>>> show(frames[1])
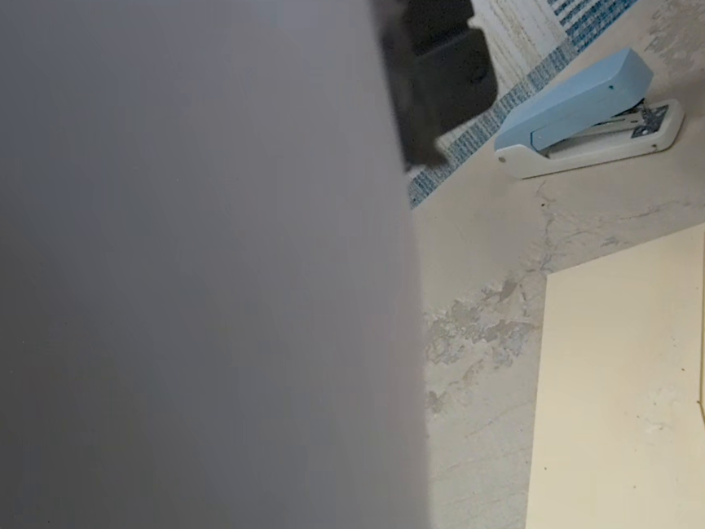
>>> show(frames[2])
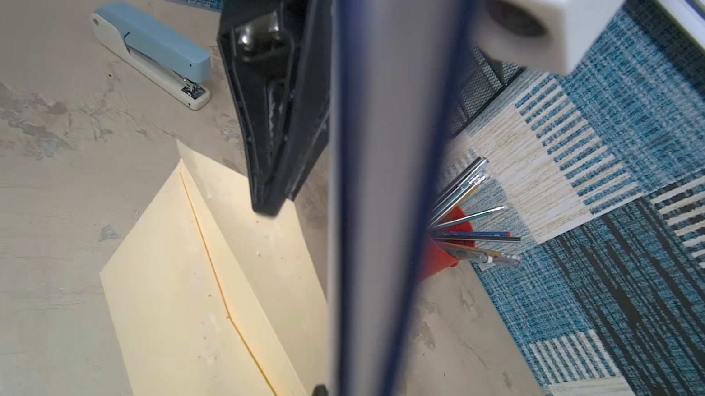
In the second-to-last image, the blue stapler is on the right.
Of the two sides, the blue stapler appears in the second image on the left.
